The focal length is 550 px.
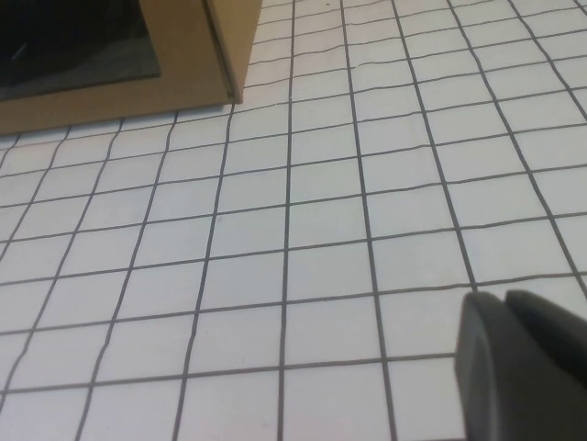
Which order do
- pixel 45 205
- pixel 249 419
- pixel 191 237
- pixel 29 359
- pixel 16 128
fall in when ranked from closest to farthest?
pixel 249 419, pixel 29 359, pixel 191 237, pixel 45 205, pixel 16 128

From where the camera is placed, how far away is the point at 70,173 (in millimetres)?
438

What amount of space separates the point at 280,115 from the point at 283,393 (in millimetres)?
244

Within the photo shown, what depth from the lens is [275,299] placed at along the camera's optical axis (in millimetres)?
305

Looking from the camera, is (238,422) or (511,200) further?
(511,200)

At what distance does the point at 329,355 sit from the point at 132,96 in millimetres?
296

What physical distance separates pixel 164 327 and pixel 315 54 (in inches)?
11.92

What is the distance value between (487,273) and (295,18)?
1.218ft

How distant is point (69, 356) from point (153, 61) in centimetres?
24.2

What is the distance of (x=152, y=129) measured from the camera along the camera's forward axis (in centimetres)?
46.3

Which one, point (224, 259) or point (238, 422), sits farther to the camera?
point (224, 259)

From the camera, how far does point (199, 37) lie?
0.42 metres

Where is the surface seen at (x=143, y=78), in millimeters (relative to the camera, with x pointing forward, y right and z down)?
(450, -115, -120)

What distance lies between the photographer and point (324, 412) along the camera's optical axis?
252 mm

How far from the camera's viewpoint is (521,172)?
34.2cm

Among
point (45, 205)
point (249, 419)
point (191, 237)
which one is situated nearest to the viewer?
point (249, 419)

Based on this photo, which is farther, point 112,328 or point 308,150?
point 308,150

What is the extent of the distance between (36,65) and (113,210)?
15.3 cm

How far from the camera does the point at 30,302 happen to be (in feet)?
1.12

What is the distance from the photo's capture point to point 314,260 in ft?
1.05

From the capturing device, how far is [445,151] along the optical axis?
0.37 meters

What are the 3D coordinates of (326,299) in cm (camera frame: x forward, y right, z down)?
(29.9, 2.2, 3.9)

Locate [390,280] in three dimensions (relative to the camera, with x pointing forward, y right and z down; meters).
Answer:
(0.300, 0.056, 0.029)
